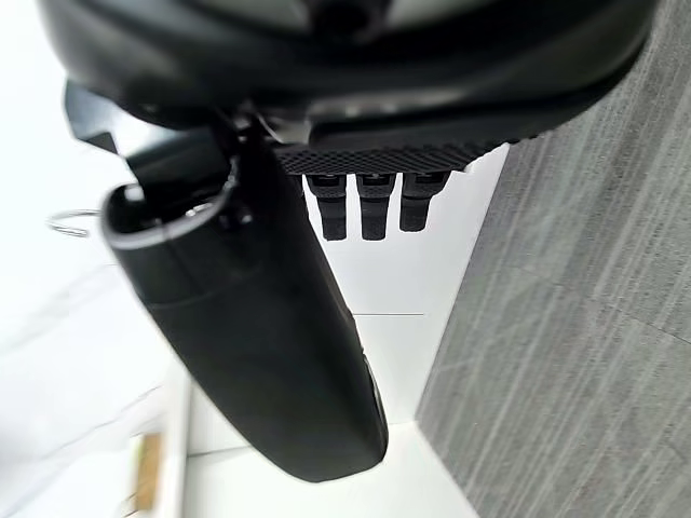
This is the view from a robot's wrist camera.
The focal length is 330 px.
Seen from the camera, of point x=503, y=358 and point x=635, y=189 the further one is point x=503, y=358.
The camera sees point x=557, y=337 at a depth of 69.9 centimetres.
From the look of it, point x=661, y=26 is 55.9 centimetres from the camera.
The camera is separated from point x=448, y=421 by 96.5 centimetres.
In camera coordinates, point x=435, y=438 has a depth of 100.8 centimetres.
The range from the camera to point x=276, y=49 is 4.1 centimetres.
